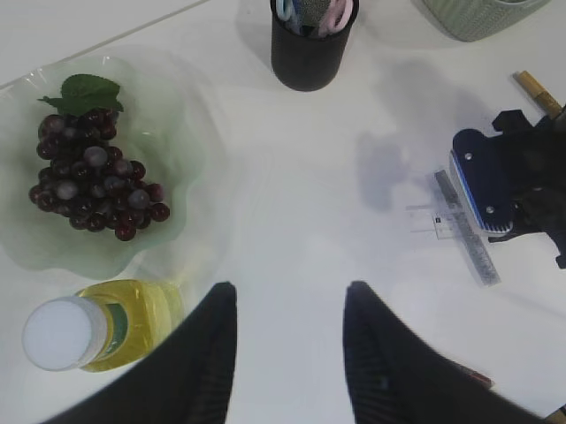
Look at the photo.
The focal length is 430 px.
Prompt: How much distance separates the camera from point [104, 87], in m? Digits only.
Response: 0.444

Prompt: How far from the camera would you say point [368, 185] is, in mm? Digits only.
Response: 478

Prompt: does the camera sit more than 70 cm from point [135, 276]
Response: No

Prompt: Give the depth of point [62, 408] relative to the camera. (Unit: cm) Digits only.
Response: 41.9

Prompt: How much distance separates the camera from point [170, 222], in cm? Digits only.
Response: 42.4

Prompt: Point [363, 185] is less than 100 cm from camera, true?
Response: Yes

